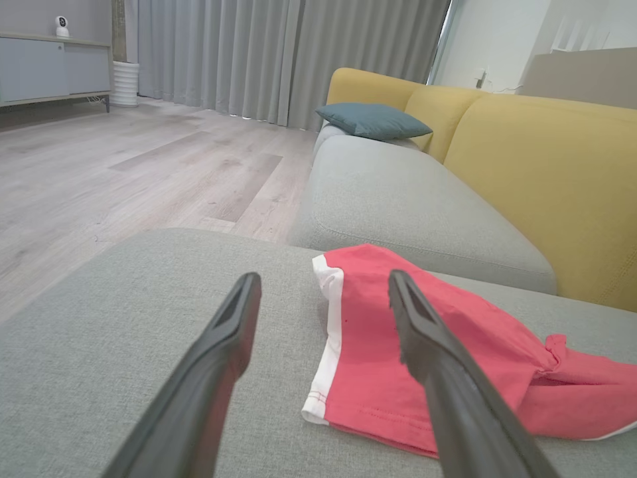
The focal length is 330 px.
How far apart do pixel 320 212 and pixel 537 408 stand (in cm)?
52.2

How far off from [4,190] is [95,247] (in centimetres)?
57.8

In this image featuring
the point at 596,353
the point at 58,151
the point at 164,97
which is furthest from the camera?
the point at 164,97

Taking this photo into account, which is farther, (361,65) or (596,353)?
(361,65)

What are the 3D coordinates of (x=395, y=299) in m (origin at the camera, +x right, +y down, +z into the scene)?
(0.023, 0.018, 0.096)

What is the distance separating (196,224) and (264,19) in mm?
2906

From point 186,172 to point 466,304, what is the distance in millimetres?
1678

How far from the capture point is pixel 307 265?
42.3 cm

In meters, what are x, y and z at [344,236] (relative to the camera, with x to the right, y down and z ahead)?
(0.050, -0.005, 0.629)

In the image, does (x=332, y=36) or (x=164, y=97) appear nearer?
(x=332, y=36)

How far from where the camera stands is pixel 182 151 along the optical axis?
2.04 metres

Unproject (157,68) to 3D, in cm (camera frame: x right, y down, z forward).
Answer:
(-169.7, -180.7, 346.7)

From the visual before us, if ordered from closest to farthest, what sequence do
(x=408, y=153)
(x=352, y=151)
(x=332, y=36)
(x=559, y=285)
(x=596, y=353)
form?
(x=596, y=353)
(x=559, y=285)
(x=352, y=151)
(x=408, y=153)
(x=332, y=36)

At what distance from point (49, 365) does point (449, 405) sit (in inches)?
11.60

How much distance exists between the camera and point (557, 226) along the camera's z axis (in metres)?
0.74

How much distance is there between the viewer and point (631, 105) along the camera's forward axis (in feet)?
3.19

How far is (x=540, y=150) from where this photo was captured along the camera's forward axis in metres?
0.88

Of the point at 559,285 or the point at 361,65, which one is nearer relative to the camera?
the point at 559,285

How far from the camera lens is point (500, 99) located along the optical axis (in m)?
1.26

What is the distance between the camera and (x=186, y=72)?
3.47 m

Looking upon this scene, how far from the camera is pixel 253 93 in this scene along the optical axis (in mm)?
3519

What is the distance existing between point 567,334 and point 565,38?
5.825 feet

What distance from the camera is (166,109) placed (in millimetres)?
3208
